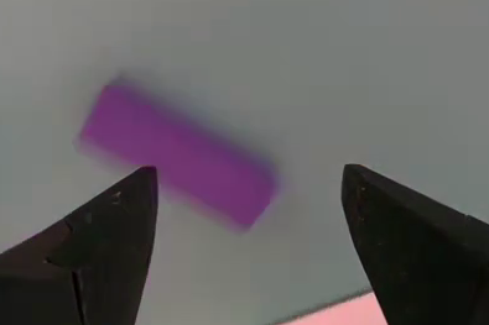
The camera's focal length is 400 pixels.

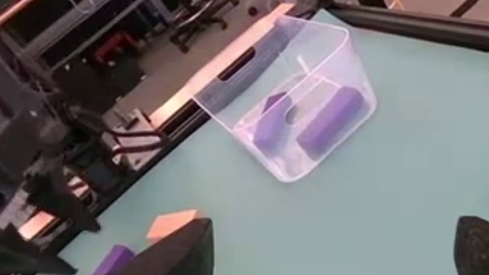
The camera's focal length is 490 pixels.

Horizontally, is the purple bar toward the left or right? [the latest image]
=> right
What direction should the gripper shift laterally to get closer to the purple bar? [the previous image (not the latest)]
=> left
